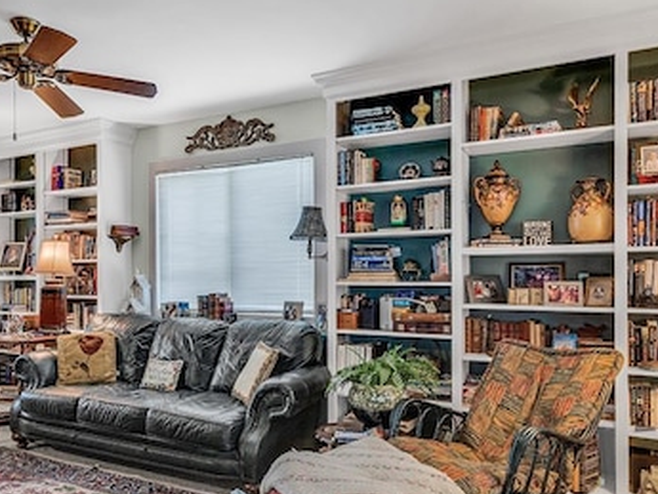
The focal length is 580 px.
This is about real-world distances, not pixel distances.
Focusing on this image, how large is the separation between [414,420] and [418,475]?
1.04 metres

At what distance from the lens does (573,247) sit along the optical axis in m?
3.35

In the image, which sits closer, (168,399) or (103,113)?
(168,399)

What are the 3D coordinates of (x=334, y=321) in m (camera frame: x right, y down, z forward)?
(0.03, 0.51, 3.88)

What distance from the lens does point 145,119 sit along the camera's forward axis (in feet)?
16.0

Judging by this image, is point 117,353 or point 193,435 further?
point 117,353

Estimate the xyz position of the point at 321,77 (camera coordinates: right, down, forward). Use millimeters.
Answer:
(-69, -1096, 3947)

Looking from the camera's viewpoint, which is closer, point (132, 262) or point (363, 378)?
point (363, 378)

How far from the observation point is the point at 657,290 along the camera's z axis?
3249mm

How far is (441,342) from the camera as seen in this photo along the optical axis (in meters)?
3.90

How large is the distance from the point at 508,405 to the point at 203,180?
3.10 m

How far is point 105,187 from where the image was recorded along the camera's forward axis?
4.90 metres

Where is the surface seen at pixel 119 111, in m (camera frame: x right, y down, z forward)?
(-1.70, -1.08, 4.64)

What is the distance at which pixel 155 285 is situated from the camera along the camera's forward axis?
499cm

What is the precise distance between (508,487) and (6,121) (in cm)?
477

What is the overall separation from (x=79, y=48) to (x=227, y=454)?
254 cm

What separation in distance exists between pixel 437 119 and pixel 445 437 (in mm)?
1952

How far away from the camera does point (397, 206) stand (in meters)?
3.97

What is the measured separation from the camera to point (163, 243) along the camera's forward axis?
5.02m

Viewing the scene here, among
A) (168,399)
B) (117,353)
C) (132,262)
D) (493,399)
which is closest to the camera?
(493,399)

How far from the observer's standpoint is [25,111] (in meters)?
4.57

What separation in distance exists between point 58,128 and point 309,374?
10.7ft

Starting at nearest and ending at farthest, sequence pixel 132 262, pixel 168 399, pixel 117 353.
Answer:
pixel 168 399, pixel 117 353, pixel 132 262
